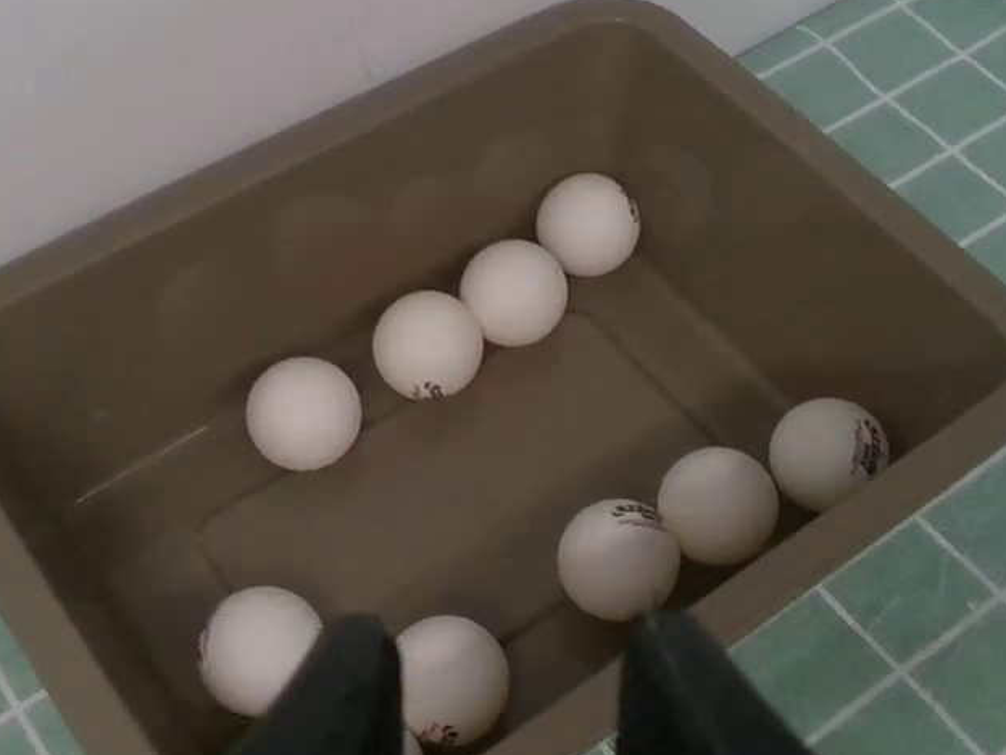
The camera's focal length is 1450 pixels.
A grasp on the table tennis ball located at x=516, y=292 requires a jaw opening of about 0.038 meters.
